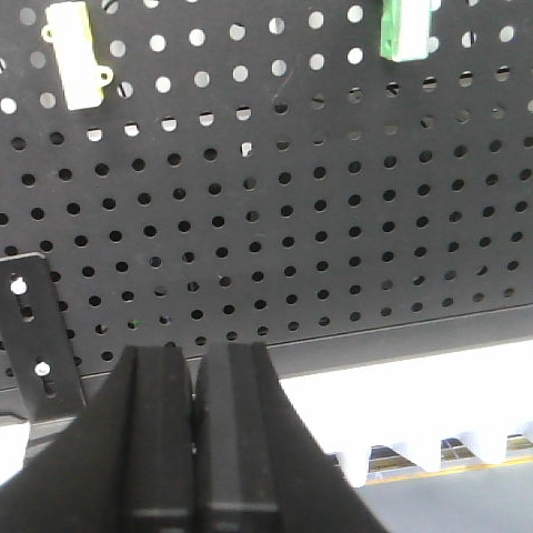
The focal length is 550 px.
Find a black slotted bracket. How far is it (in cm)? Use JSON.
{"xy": [33, 327], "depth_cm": 25.9}
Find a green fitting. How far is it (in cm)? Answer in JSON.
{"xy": [406, 29], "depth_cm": 20.5}
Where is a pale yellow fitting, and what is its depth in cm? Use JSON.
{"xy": [76, 54], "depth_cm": 20.1}
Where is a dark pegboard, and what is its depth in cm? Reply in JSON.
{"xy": [294, 222], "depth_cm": 25.1}
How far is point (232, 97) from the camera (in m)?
0.226
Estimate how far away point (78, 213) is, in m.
0.242
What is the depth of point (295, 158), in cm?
23.9
